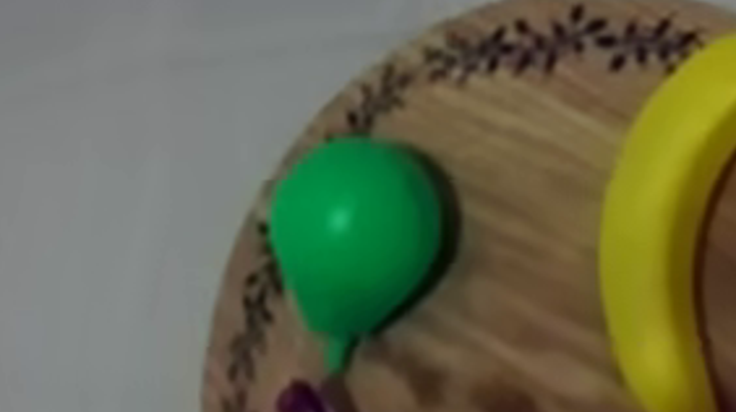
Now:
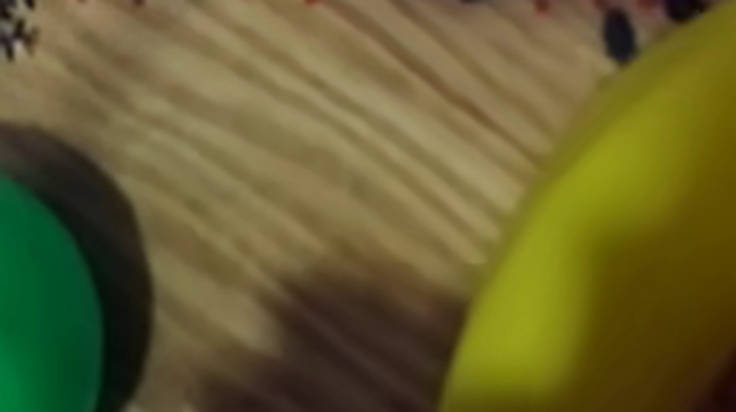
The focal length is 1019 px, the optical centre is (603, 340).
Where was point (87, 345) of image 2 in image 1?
[437, 221]
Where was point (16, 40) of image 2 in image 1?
[394, 105]
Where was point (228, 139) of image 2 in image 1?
[505, 143]
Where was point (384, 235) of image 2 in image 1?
[579, 175]
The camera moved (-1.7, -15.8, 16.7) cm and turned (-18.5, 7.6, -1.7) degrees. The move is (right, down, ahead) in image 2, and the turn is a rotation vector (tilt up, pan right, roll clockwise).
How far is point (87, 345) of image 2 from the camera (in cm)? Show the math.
Same point in image 1: (437, 221)
Lens distortion: too large to triangulate
Depth by eye: about 15.4 cm
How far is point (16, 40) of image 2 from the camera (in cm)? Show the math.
Same point in image 1: (394, 105)
Lens distortion: too large to triangulate
Depth by eye: about 16.2 cm
